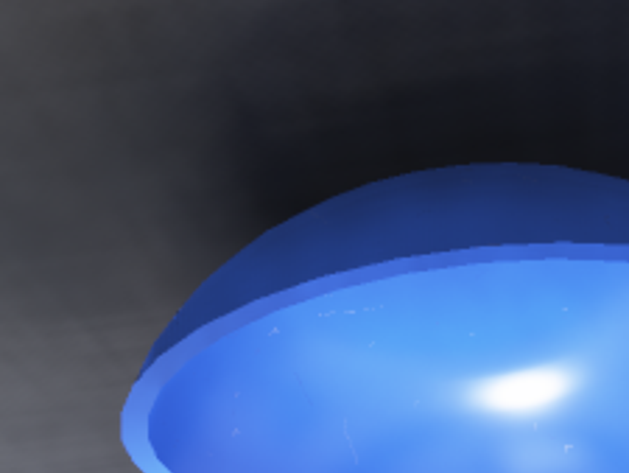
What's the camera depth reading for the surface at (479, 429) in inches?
About 6.8 in

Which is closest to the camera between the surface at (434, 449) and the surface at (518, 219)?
The surface at (518, 219)

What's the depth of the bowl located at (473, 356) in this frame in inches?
About 6.6 in

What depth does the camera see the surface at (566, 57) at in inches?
About 4.6 in

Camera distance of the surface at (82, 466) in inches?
About 8.2 in

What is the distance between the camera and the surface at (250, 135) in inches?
About 5.0 in

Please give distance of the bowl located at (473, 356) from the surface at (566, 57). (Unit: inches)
About 2.5 in

